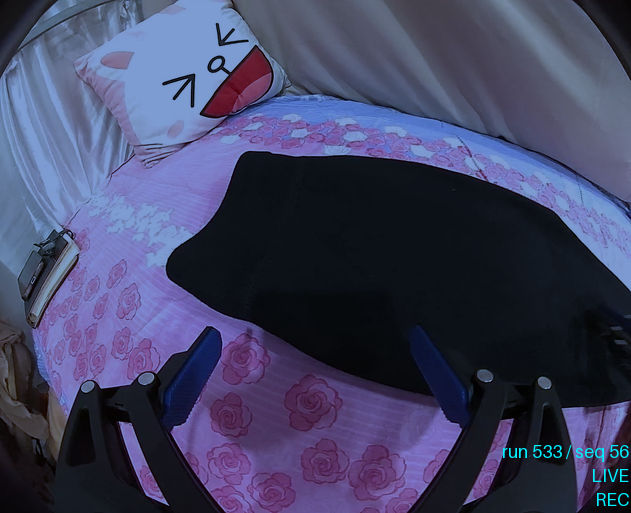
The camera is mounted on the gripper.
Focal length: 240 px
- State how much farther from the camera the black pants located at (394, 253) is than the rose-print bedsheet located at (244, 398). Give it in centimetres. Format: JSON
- {"value_cm": 3.8}
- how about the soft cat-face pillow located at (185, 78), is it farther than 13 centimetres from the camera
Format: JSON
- {"value": true}
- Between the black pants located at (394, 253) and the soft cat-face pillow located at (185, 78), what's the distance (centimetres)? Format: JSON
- {"value_cm": 46.0}
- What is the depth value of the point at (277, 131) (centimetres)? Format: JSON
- {"value_cm": 38.8}
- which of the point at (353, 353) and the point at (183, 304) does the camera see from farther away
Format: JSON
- {"value": "point at (183, 304)"}
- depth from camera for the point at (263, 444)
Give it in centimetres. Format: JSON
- {"value_cm": 12.5}
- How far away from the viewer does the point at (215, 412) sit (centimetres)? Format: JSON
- {"value_cm": 13.8}
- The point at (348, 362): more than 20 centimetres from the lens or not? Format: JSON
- {"value": false}
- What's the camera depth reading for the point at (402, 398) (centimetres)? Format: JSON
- {"value_cm": 13.8}
